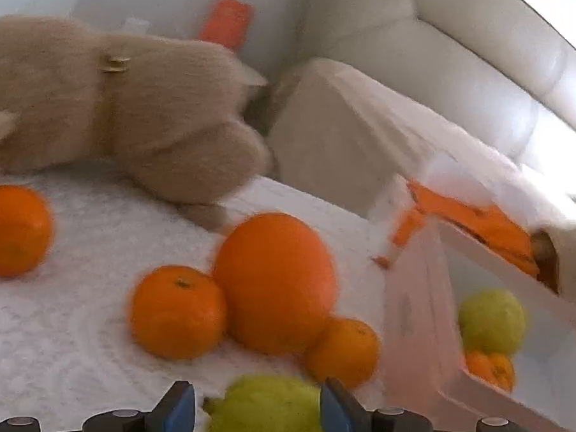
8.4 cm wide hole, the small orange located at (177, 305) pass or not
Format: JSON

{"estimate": true}

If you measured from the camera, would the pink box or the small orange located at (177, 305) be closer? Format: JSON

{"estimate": "small orange"}

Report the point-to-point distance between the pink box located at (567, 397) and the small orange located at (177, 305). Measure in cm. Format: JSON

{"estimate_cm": 35.8}

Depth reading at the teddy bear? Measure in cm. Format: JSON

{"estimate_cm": 23.9}

